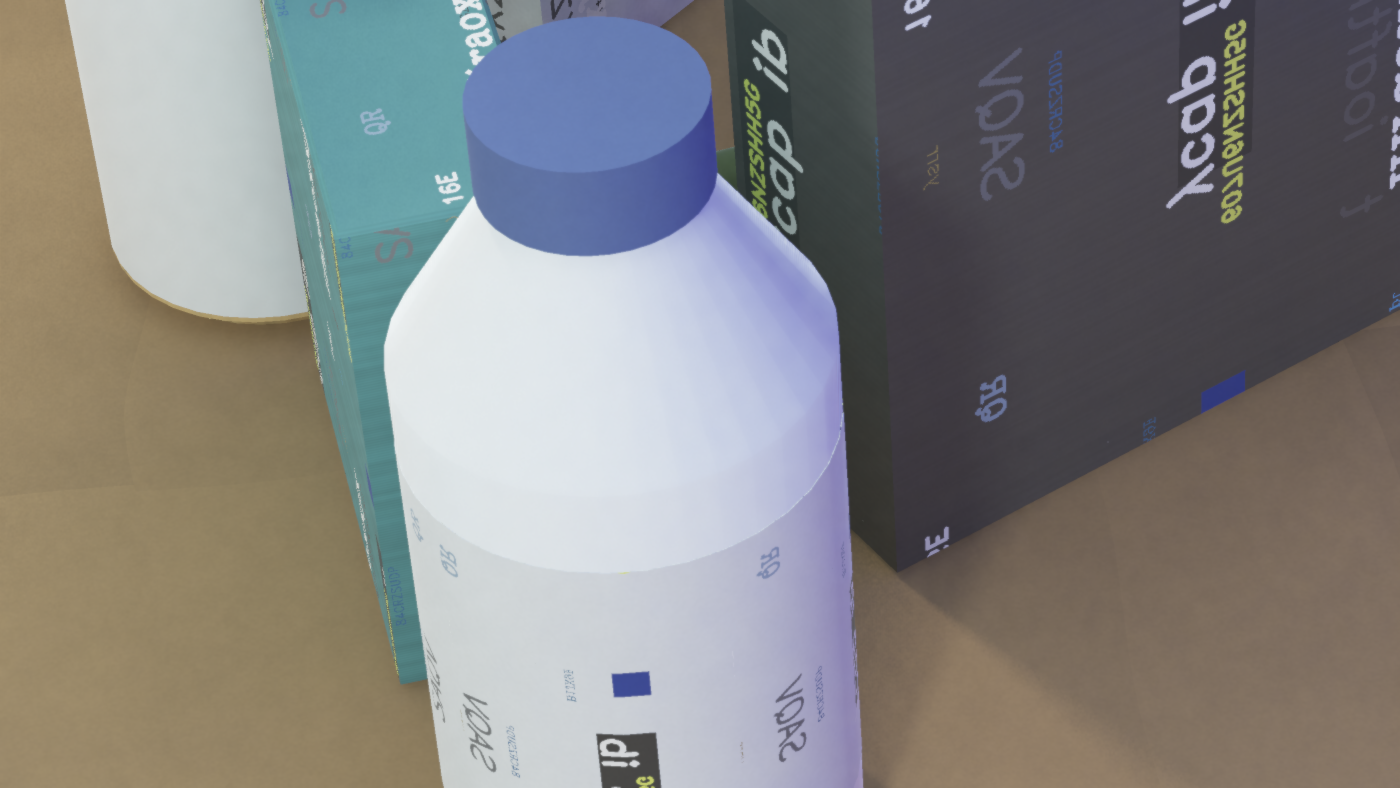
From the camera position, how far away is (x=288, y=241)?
71.3 centimetres

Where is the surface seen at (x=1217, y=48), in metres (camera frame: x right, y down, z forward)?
(0.073, -0.049, 0.654)

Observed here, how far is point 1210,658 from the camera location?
663 millimetres

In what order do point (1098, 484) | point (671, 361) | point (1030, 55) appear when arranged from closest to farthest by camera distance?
1. point (671, 361)
2. point (1030, 55)
3. point (1098, 484)

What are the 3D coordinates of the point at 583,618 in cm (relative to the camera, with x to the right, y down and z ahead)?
(-1.4, 2.8, 57.8)

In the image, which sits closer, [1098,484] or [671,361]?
[671,361]

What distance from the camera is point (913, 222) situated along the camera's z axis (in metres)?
0.637

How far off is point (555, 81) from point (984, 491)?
0.469 ft

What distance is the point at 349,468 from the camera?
2.253 ft

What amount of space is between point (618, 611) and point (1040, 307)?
0.367ft

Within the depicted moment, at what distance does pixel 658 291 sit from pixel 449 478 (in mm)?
37

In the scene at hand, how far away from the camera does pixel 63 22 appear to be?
2.593 feet

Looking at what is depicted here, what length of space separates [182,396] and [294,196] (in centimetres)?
4.7

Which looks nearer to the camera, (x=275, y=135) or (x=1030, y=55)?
(x=1030, y=55)

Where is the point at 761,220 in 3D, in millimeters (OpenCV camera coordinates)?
(8, -22, 580)

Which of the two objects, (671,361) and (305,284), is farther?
(305,284)

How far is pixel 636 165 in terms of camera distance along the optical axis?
1.798ft

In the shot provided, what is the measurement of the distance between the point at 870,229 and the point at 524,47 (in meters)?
0.087

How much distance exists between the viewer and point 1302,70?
66.8 centimetres

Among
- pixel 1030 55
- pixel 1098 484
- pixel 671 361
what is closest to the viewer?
pixel 671 361

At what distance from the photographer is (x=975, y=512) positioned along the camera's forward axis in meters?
0.681

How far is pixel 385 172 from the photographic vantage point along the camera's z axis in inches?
24.39
